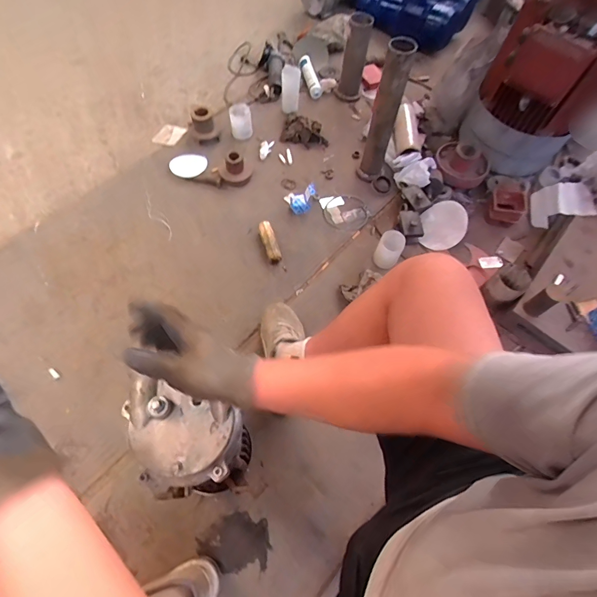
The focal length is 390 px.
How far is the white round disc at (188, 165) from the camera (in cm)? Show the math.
Edge pixels: (168, 166), (207, 166)
Physical size: about 14.2 cm
Size in the image = 207 - 168 = 39 px
Distance from the camera = focal length * physical size / size in the image = 390 * 14.2 / 39 = 142.0 cm
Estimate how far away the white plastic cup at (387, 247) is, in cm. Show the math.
Edge pixels: (398, 230), (380, 269)
Physical size: about 13.0 cm
Size in the image = sqrt((398 - 380)^2 + (269 - 230)^2) = 43 px
Distance from the camera = focal length * physical size / size in the image = 390 * 13.0 / 43 = 117.9 cm
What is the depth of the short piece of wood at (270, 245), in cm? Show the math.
Edge pixels: (262, 221), (277, 263)
Physical size: about 14.4 cm
Size in the image = sqrt((277 - 262)^2 + (263 - 221)^2) = 45 px
Distance from the camera = focal length * physical size / size in the image = 390 * 14.4 / 45 = 124.8 cm
